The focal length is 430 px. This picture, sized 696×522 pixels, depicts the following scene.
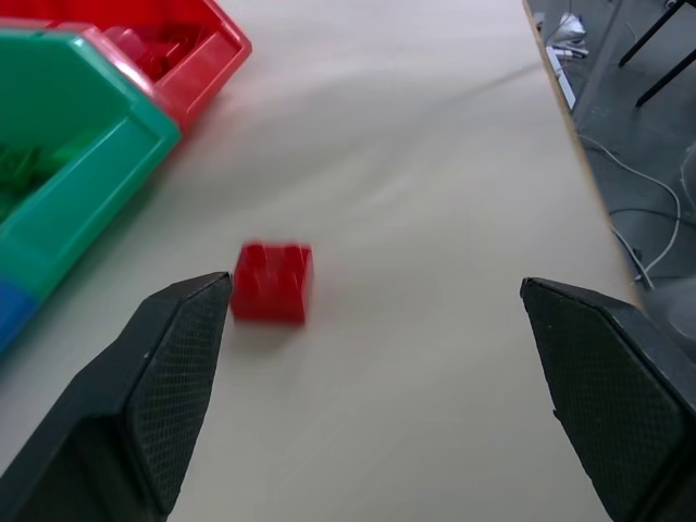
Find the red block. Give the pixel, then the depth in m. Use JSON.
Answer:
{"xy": [273, 283], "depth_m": 0.177}

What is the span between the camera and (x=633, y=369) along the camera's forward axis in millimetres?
64

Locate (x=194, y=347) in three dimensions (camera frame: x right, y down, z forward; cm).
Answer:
(-2.7, 1.5, 7.6)

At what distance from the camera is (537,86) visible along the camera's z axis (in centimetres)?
32.6

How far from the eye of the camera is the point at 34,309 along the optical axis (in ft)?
0.537

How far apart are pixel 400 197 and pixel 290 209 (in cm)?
6.1

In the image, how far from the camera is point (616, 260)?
8.07 inches

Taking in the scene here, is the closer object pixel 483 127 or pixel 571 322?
pixel 571 322

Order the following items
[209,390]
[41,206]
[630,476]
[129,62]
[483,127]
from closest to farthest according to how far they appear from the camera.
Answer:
[630,476] < [209,390] < [41,206] < [129,62] < [483,127]

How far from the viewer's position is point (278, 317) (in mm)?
185

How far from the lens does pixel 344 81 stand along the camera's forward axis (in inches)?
13.24

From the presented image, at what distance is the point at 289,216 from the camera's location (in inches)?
9.08

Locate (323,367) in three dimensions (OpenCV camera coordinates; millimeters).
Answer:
(-9, 41, 171)

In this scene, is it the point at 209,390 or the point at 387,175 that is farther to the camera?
the point at 387,175

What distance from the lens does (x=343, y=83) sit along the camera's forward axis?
333mm

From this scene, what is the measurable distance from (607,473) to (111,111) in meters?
0.261
